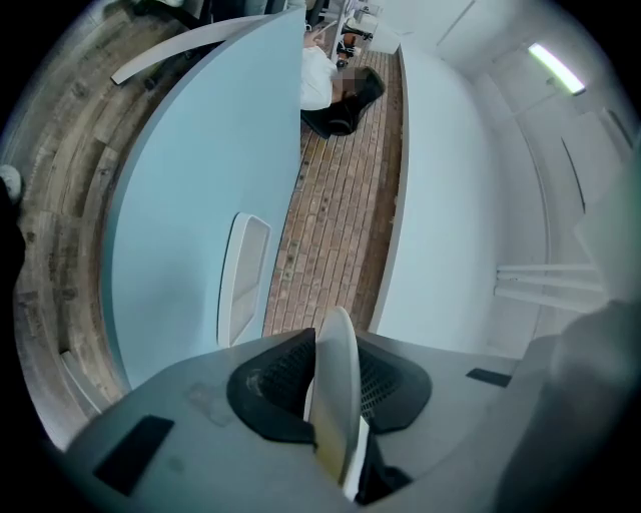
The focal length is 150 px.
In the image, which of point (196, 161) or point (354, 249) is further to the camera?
point (354, 249)

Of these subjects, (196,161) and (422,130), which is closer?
(196,161)

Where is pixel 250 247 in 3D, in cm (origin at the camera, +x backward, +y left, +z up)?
(-38.4, 19.2, 2.1)

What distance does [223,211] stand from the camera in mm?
238

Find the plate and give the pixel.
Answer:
(336, 392)

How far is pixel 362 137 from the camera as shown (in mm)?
941

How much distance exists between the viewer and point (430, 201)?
0.874 metres

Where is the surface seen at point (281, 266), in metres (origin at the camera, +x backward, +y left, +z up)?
(-0.879, 0.240, -0.062)

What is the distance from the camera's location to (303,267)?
35.47 inches

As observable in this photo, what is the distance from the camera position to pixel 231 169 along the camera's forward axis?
0.220m

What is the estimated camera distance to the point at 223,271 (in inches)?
10.97

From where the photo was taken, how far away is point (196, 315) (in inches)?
8.06

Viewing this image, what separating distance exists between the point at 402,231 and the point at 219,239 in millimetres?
907

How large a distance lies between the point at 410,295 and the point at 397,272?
0.616 feet

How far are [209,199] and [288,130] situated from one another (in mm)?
430

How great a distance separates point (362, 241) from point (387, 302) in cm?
40.4

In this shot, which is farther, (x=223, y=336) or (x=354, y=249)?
(x=354, y=249)

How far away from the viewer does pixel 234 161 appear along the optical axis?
219mm
